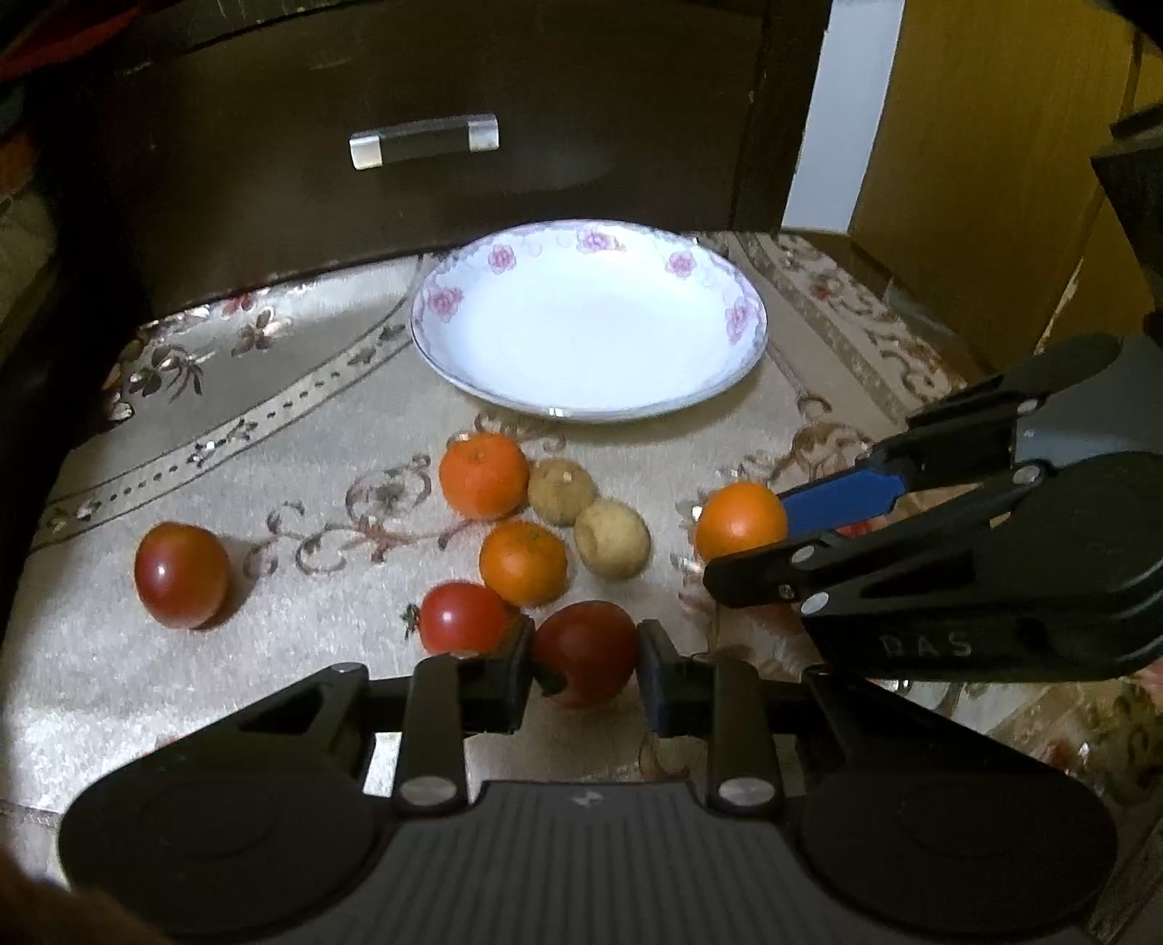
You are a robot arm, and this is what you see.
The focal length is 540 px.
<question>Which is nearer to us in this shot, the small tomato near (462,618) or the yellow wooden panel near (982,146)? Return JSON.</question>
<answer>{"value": "small tomato"}</answer>
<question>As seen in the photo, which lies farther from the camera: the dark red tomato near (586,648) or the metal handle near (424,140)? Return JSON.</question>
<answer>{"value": "metal handle"}</answer>
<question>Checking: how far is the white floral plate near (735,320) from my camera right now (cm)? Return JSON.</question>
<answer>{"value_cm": 26.7}</answer>
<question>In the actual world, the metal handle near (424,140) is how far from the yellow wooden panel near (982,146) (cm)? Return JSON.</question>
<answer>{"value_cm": 75.5}</answer>
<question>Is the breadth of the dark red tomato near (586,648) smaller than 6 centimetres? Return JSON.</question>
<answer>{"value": true}</answer>
